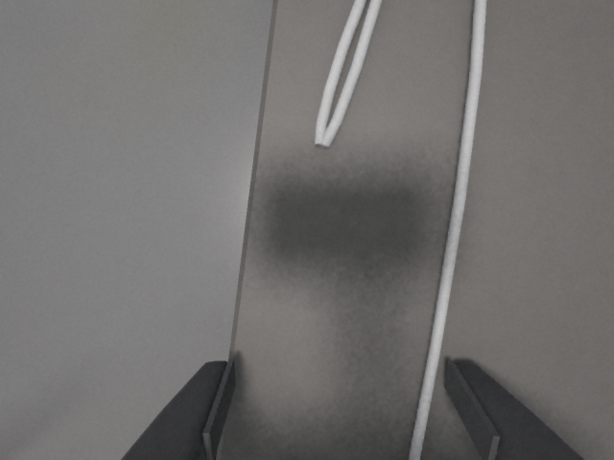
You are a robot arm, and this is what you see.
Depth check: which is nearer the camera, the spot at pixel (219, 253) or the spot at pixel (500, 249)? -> spot at pixel (500, 249)
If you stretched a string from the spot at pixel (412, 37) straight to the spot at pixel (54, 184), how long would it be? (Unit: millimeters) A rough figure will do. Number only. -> 968
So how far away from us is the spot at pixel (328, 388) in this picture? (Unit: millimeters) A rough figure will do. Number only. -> 105
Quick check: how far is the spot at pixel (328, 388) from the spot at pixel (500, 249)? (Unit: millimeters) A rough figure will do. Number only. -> 69
